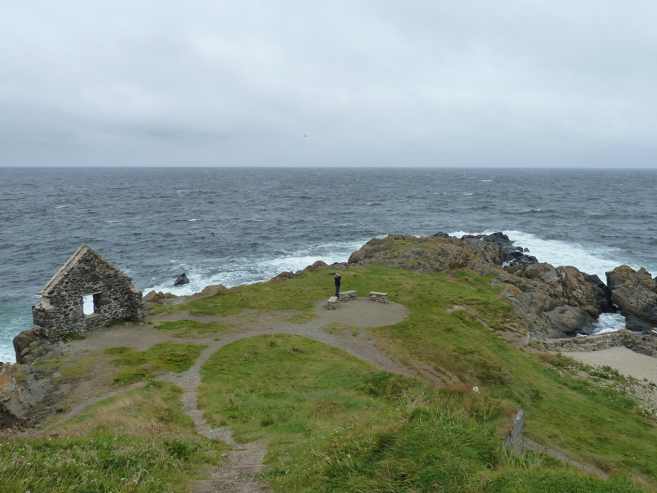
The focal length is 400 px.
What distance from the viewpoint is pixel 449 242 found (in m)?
47.0

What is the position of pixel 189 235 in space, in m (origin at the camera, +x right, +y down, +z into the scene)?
(-24.03, -1.80, 69.32)

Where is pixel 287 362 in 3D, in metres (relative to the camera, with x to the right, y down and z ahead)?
(-2.09, 5.89, 20.29)

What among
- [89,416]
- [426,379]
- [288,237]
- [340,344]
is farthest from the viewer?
[288,237]

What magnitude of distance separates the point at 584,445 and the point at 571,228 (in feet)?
238

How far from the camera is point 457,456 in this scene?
8.64 meters

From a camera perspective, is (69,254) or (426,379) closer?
(426,379)

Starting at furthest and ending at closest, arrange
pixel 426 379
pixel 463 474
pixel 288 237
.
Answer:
pixel 288 237 → pixel 426 379 → pixel 463 474

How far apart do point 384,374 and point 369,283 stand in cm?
1650

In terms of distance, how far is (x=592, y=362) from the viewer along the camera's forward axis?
82.9ft

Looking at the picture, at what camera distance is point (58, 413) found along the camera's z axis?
15000mm

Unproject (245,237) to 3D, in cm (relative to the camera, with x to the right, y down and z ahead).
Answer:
(-1422, -154, 6844)

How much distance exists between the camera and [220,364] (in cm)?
2000

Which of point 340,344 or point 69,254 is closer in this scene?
point 340,344

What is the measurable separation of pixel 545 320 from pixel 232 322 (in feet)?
79.6

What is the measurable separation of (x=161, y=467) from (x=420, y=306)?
22.0 meters

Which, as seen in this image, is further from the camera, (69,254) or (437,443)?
(69,254)

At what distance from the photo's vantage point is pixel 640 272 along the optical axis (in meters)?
43.0

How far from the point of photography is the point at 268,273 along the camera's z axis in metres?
47.4

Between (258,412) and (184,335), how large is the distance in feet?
33.5

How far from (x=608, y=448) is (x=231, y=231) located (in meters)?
65.0

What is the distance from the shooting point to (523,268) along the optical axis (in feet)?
142

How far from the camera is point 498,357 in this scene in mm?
22549
